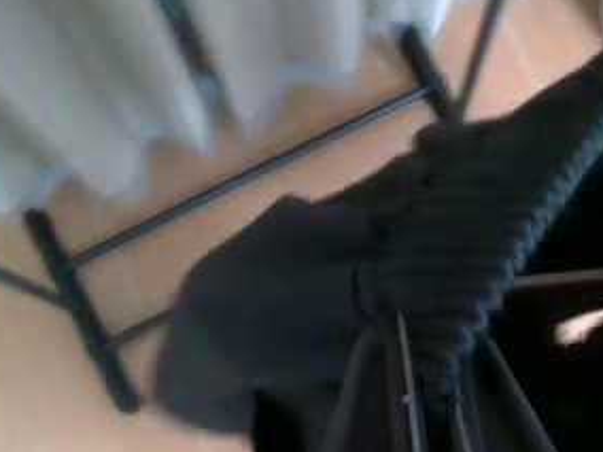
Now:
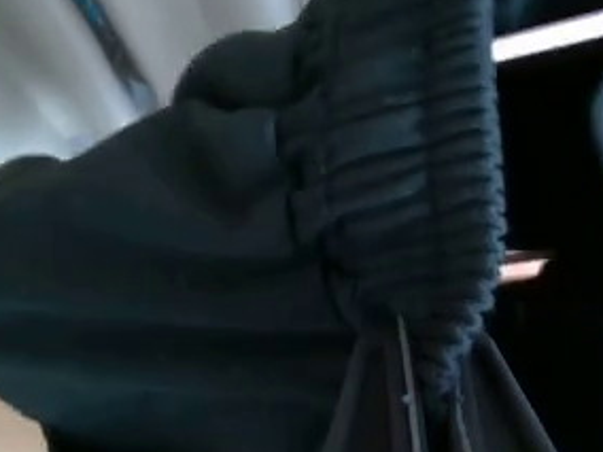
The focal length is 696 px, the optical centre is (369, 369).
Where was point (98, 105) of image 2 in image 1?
[172, 102]
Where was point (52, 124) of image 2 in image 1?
[128, 122]
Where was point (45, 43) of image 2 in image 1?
[129, 40]
